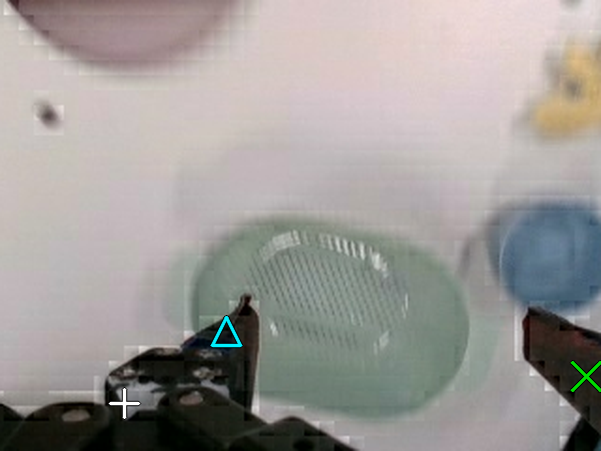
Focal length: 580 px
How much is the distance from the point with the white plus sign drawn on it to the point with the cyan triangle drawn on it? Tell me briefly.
approx 3.4 centimetres
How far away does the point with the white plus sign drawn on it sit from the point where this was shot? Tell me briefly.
10.6 centimetres from the camera.
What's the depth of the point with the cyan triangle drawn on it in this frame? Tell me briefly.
It's roughly 13.6 centimetres from the lens.
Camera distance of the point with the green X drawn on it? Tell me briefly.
Around 14.5 centimetres.
